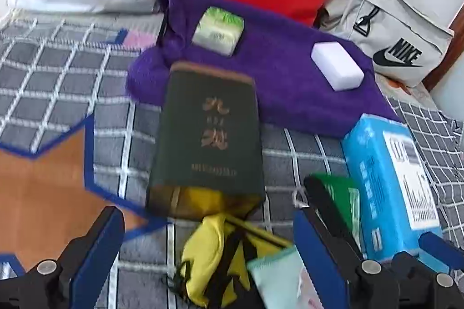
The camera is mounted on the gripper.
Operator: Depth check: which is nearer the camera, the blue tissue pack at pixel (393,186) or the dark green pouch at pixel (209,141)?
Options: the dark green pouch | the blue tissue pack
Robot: the dark green pouch
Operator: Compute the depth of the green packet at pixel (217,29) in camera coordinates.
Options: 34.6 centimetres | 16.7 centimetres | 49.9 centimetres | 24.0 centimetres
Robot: 34.6 centimetres
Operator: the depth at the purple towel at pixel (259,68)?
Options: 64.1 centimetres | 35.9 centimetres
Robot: 35.9 centimetres
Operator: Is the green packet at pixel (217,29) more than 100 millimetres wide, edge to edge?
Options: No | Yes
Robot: No
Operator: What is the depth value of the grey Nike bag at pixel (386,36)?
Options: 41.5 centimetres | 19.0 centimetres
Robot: 41.5 centimetres
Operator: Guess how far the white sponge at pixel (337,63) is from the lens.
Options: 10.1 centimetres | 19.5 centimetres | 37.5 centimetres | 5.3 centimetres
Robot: 37.5 centimetres
